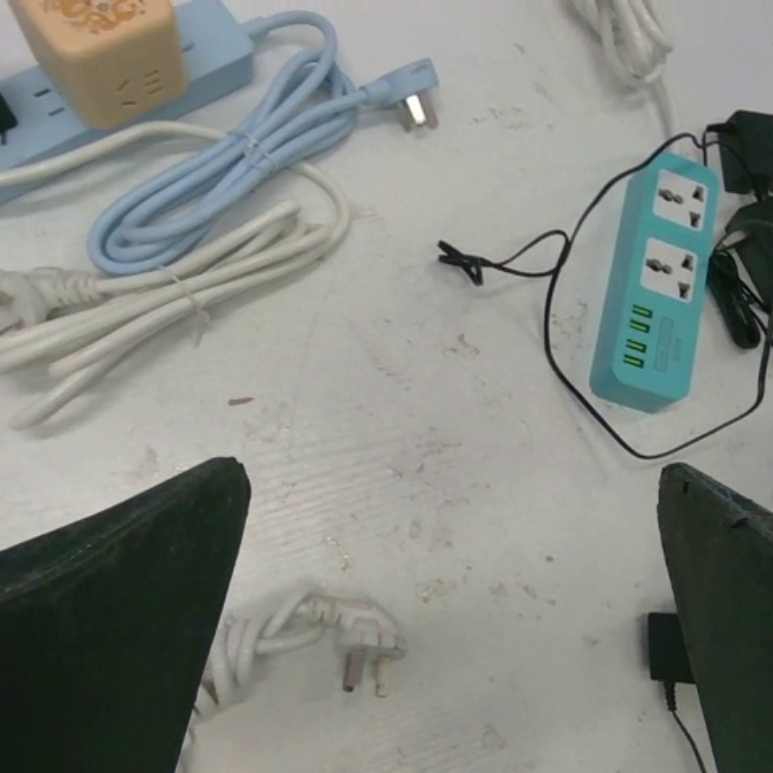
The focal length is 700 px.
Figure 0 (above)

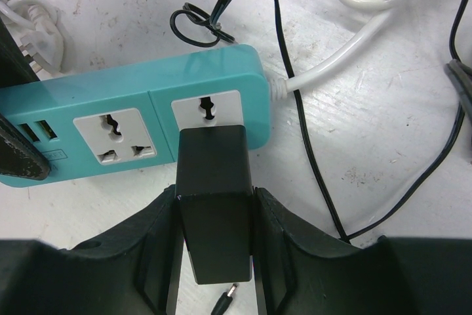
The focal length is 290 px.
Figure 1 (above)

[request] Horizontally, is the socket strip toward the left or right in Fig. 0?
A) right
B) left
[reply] A
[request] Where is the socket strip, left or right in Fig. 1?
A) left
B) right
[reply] A
